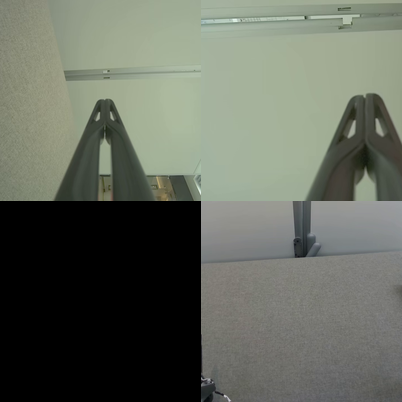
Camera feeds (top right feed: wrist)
**Which of these two is further from the camera: pixel column 295, row 41, pixel column 251, row 119?**
Pixel column 251, row 119 is the more distant one.

**Need depth of pixel column 347, row 93 from the camera.**
Pixel column 347, row 93 sits about 83.5cm away.

**Find the distance between pixel column 297, row 164 and pixel column 319, row 44.**
My estimate is 49.7cm.

